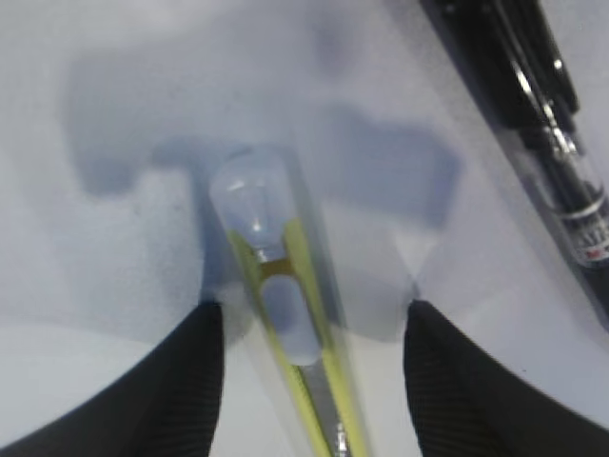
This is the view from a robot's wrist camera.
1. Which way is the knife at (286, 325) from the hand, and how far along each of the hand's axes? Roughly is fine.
Left: 0.01 m, up: 0.01 m, back: 0.01 m
